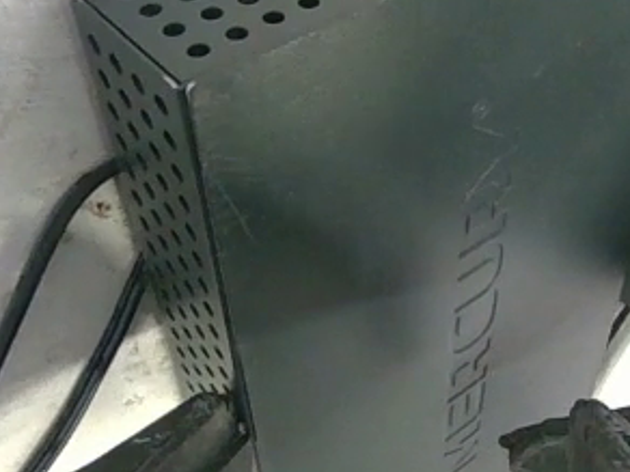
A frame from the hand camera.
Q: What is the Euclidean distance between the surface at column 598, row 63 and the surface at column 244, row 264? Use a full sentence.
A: Going straight from the surface at column 598, row 63 to the surface at column 244, row 264 covers 72 millimetres.
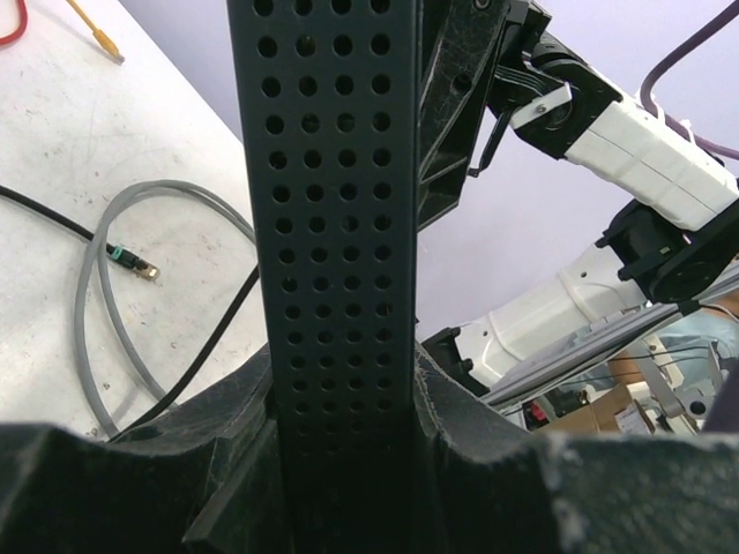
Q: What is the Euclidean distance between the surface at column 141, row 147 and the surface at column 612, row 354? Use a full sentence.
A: Going straight from the surface at column 141, row 147 to the surface at column 612, row 354 covers 786 millimetres.
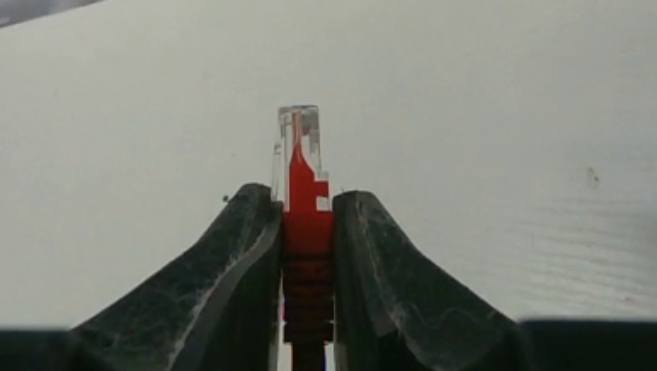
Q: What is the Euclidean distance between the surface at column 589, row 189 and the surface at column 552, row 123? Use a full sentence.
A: Going straight from the surface at column 589, row 189 to the surface at column 552, row 123 covers 23 millimetres.
